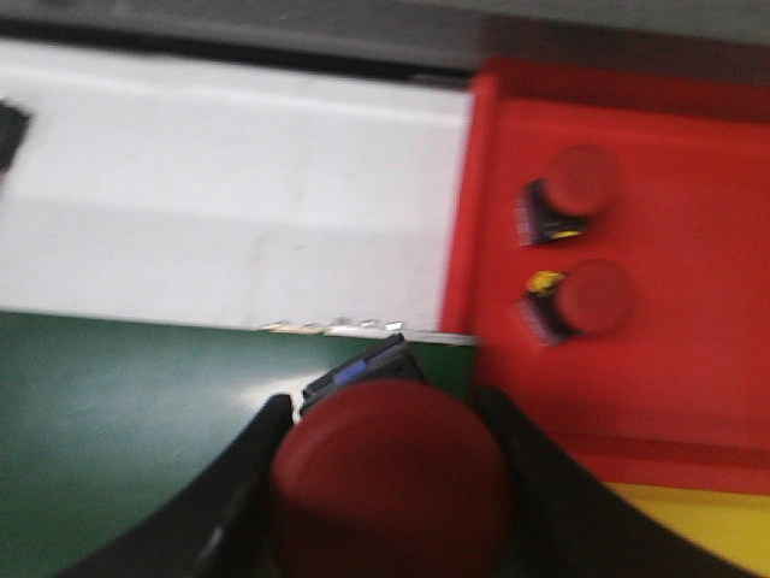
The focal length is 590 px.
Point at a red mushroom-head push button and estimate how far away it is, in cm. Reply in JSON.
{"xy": [388, 482], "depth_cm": 8.1}
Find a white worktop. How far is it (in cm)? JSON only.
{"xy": [229, 205], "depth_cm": 38.2}
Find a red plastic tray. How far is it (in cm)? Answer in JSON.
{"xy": [698, 351], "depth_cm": 36.1}
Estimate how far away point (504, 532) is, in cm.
8.4
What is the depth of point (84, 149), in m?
0.390
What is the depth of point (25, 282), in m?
0.371
